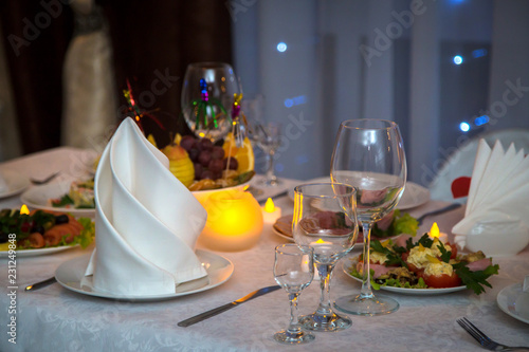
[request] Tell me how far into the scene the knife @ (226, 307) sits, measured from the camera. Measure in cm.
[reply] Around 100.3 cm.
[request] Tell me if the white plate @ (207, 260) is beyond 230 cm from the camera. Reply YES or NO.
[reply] NO.
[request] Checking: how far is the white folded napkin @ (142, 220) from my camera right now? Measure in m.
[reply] Around 1.033 m.
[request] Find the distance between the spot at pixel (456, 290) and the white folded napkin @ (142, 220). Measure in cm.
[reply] Around 35.2 cm.
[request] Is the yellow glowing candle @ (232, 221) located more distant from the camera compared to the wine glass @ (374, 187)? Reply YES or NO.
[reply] YES.
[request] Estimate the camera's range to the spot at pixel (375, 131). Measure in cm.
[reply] Around 97.3 cm.
